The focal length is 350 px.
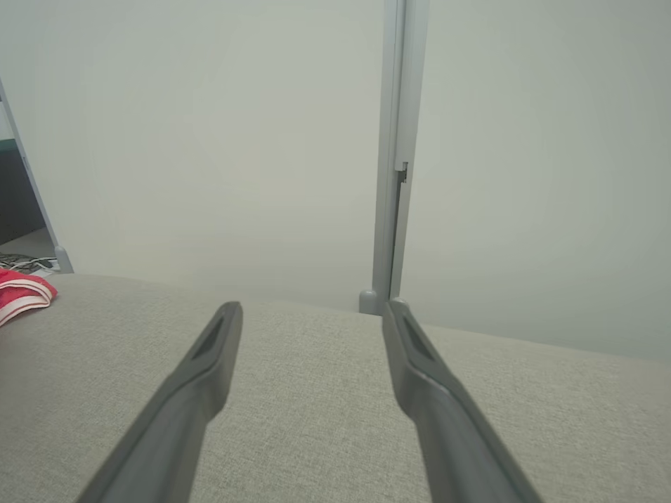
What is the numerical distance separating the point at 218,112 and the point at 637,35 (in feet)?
2.158

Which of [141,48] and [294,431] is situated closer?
[294,431]

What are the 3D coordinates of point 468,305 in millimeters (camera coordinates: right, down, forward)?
(250, 104, 672)

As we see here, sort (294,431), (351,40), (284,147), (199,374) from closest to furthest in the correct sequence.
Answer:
(199,374) < (294,431) < (351,40) < (284,147)

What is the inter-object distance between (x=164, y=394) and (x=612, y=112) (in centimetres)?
63.8

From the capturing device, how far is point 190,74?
2.251ft

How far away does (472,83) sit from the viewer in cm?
54.5

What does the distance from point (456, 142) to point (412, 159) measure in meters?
0.071

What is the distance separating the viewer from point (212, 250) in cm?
83.5

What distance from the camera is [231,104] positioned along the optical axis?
684mm

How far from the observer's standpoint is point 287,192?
0.717 meters

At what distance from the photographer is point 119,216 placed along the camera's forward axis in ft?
2.906

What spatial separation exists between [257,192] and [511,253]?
49.6cm

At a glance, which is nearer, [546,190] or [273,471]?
[273,471]

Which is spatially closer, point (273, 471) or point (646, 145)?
point (273, 471)

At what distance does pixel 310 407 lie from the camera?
0.271m

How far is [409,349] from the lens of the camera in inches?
3.35

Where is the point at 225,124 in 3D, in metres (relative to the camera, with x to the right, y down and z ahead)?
(-0.222, -0.255, 0.703)

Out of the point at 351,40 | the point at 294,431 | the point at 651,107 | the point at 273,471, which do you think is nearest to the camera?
the point at 273,471

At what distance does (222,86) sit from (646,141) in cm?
68.6

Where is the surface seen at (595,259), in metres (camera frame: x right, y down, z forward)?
(0.410, 0.014, 0.576)

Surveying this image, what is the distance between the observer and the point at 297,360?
32.9 centimetres

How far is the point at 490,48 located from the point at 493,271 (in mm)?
346
